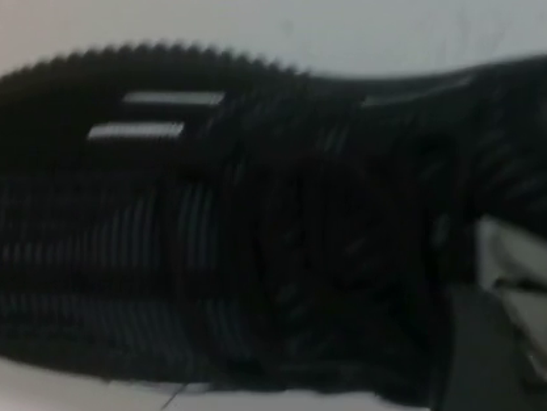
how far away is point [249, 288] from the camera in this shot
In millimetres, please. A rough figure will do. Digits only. 164
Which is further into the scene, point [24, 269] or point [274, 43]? point [274, 43]
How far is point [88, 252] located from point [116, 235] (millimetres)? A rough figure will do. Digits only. 8
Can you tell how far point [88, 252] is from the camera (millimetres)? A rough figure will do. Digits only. 178
